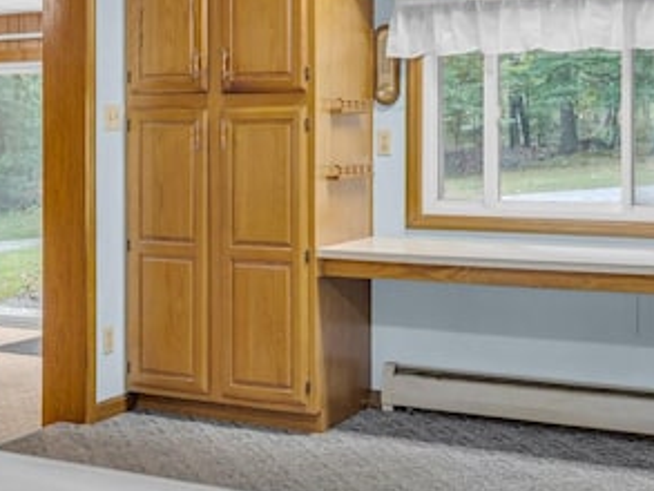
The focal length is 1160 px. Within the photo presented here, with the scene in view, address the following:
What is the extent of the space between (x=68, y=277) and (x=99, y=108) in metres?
0.73

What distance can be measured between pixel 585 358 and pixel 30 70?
15.5ft

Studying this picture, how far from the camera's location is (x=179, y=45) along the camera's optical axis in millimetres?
4879

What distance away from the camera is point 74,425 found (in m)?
4.83

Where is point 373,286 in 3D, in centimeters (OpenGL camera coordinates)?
(21, -19, -532)

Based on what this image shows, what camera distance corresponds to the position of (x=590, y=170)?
503 cm

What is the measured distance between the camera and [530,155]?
511cm

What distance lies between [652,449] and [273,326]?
1544 millimetres

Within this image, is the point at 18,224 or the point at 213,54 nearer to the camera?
the point at 213,54

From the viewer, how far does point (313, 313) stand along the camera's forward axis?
4.76 meters

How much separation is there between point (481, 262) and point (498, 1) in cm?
119

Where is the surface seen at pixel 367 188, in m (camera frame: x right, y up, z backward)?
(0.18, 0.26, -5.28)

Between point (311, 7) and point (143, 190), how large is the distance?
1077mm

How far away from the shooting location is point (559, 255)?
179 inches

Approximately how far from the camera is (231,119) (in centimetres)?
483

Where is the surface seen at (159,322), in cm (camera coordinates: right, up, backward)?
(-72, -33, -499)

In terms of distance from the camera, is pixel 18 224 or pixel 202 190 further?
pixel 18 224

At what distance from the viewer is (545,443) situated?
4730 millimetres

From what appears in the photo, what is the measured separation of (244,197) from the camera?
4825 millimetres

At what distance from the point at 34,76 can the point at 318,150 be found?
12.9ft

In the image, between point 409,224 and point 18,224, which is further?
point 18,224
